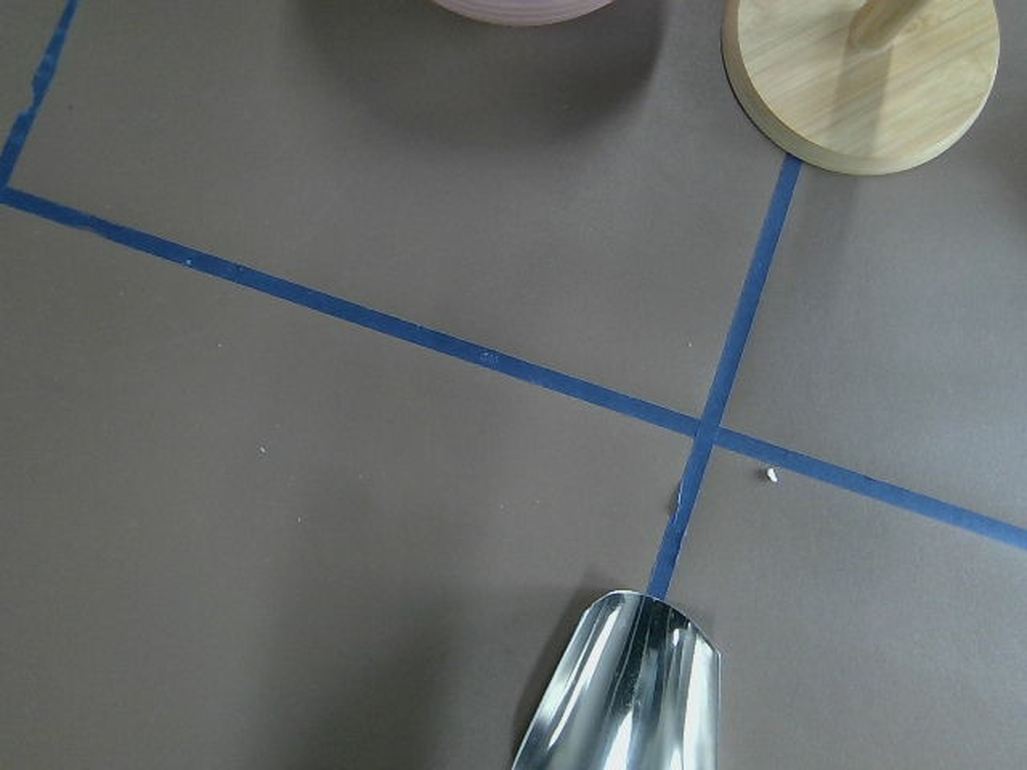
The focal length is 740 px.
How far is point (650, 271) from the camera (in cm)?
39.7
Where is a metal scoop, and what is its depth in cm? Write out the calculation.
Pixel: (633, 693)
Opposite edges: (551, 680), (718, 680)
Apparent size = 718 - 551 = 167 px
True size: about 8.4 cm
Distance from the camera = focal length * true size / apparent size = 740 * 8.4 / 167 = 37.2 cm
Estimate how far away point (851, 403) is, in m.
0.39
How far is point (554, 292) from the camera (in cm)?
39.4
